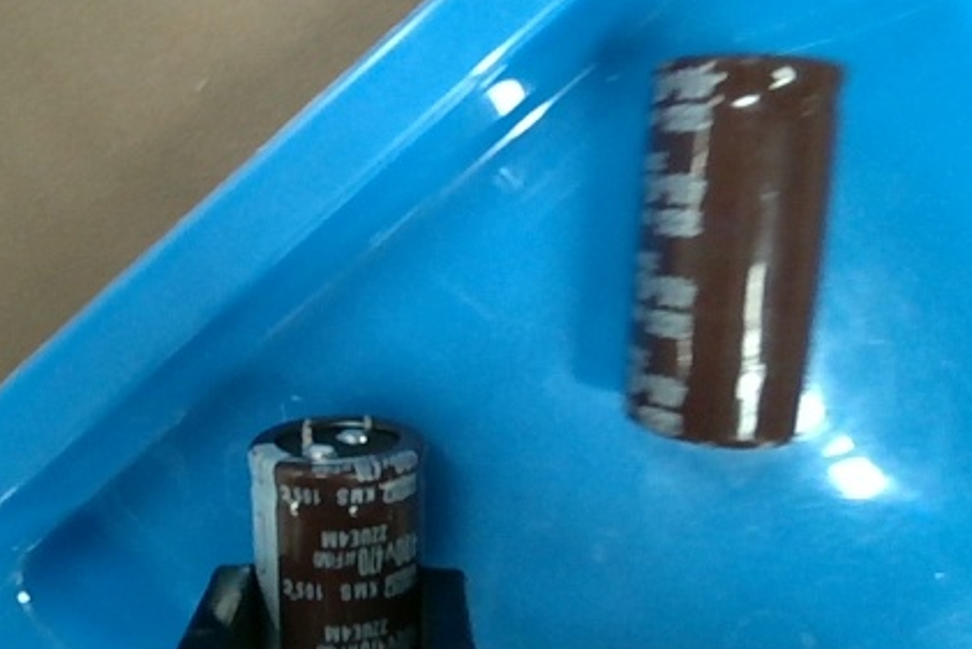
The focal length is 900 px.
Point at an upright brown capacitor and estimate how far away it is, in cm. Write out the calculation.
Location: (333, 560)
Edge pixels: (256, 574), (418, 571)
Size in pixels = √((418 − 256)² + (574 − 571)²) = 162 px
Physical size ≈ 2.7 cm
Distance from the camera = focal length × physical size / size in pixels = 900 × 2.7 / 162 = 15.0 cm
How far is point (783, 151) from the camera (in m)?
0.13
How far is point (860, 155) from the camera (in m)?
0.16
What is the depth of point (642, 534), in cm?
17.6
